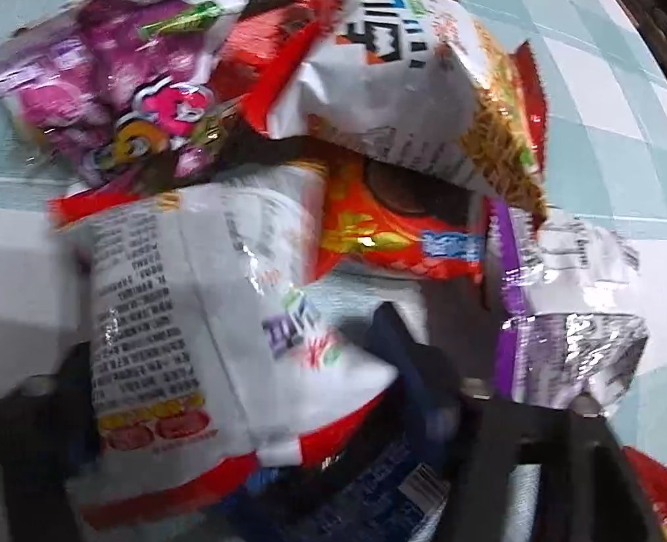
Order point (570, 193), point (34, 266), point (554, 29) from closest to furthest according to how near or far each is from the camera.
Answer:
1. point (34, 266)
2. point (570, 193)
3. point (554, 29)

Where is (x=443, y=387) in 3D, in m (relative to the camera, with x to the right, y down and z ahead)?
(0.026, 0.028, 0.091)

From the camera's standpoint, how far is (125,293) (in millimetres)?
90

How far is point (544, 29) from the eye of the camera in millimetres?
284

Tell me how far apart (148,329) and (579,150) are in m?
0.285

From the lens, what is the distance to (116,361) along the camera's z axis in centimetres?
8.3

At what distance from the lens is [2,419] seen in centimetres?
5.6

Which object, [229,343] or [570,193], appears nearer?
[229,343]

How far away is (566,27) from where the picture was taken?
30.1cm

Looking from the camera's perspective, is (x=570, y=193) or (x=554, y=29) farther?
(x=554, y=29)

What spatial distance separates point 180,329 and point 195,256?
2.0 centimetres

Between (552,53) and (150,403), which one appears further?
(552,53)

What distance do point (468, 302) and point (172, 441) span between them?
138 mm

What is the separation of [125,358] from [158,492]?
33 mm

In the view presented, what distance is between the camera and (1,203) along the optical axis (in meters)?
0.140

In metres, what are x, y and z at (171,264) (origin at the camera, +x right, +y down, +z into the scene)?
(-0.040, -0.001, 0.094)

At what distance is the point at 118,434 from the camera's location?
0.076 meters

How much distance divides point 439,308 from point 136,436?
0.132 m

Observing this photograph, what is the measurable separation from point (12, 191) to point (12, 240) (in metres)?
0.026

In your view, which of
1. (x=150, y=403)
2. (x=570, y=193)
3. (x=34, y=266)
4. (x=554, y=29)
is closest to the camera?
(x=150, y=403)

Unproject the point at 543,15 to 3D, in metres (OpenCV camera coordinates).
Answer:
(0.217, -0.227, 0.294)

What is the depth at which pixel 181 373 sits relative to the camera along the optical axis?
0.084 meters

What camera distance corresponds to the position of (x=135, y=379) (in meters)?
0.082
